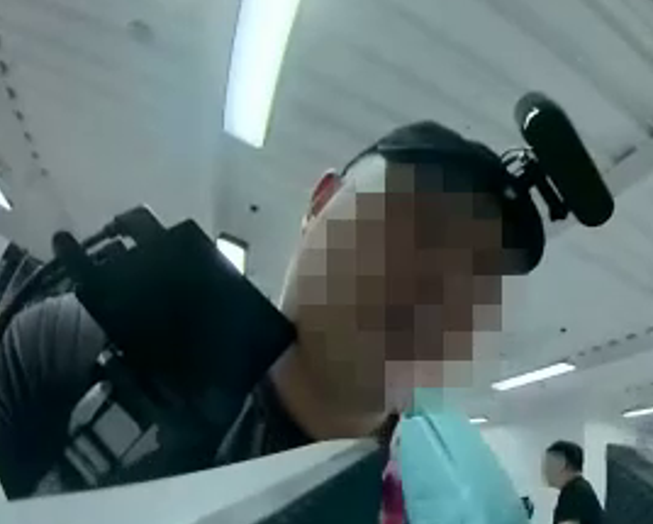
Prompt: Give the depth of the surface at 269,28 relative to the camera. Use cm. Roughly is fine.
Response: 120 centimetres

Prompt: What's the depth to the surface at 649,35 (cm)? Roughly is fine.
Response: 78 centimetres

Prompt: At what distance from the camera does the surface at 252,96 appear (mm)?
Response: 1537 millimetres

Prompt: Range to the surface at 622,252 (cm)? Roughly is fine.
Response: 197 centimetres

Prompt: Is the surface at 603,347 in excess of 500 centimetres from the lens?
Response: no

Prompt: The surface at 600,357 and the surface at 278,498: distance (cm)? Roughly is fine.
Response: 456 centimetres

